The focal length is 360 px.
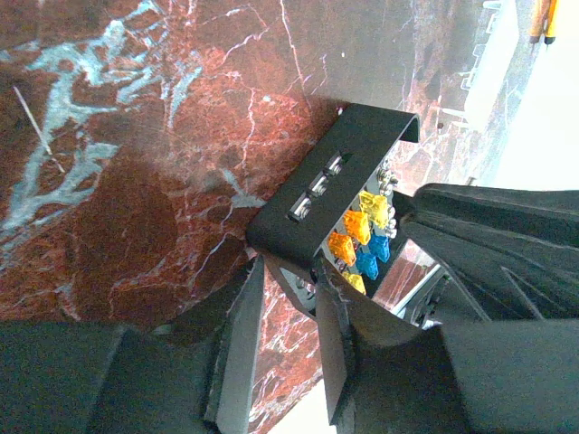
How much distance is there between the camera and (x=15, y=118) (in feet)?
0.237

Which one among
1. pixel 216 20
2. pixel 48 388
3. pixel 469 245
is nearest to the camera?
pixel 48 388

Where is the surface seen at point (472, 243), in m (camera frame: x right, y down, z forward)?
(0.062, 0.009, 0.119)

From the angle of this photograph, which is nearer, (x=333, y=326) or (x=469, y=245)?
(x=333, y=326)

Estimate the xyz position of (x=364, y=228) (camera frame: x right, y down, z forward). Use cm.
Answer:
(3.1, 0.4, 14.7)

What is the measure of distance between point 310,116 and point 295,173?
0.082 ft

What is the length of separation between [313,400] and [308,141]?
21.5cm

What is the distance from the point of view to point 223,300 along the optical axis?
0.302 ft

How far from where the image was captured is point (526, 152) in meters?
0.595

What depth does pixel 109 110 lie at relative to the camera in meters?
0.086

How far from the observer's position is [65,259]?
0.295ft

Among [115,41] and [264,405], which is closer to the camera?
[115,41]

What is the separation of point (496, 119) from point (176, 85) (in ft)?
1.560

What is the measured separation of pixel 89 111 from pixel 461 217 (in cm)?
12.7

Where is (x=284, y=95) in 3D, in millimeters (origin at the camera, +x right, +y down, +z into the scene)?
(-2, -46, 132)

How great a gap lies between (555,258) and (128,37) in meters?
0.133

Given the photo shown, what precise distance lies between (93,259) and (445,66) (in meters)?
0.255

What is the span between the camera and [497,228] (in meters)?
0.129

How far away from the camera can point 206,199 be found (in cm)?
12.0

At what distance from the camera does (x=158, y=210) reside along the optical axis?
107 mm

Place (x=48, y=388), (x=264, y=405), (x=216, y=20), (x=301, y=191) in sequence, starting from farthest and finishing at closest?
(x=264, y=405)
(x=301, y=191)
(x=216, y=20)
(x=48, y=388)

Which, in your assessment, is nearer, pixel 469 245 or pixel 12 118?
pixel 12 118

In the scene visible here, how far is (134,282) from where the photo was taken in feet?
0.357
